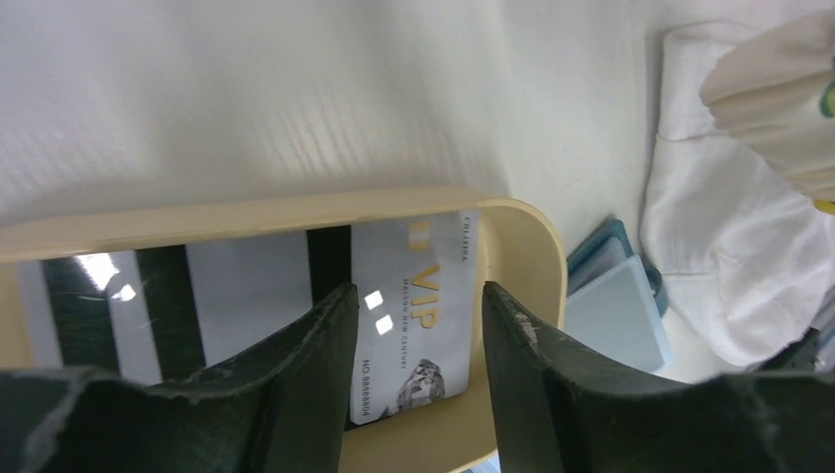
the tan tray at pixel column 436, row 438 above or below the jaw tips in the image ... below
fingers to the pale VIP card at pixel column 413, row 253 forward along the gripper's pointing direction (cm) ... 1.4
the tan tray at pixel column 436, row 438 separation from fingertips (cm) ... 6.4
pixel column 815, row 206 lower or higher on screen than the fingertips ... higher
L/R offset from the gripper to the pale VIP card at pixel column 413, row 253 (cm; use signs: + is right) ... -0.2
